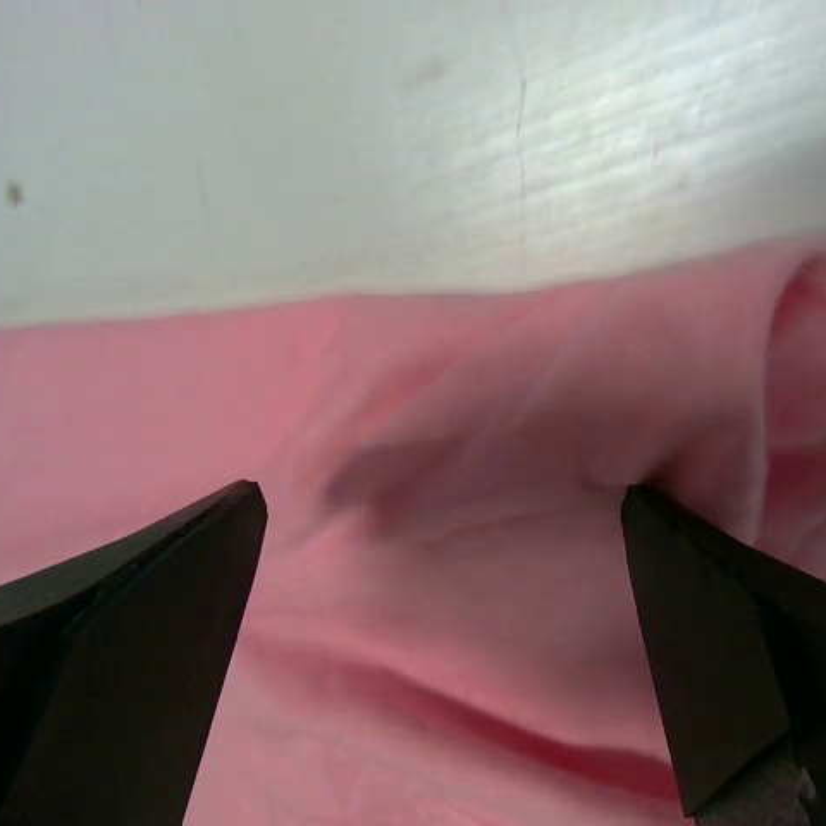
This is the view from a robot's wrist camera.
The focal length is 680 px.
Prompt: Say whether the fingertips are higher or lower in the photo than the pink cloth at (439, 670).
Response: higher

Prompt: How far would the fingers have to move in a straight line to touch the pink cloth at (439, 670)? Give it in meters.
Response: 0.060

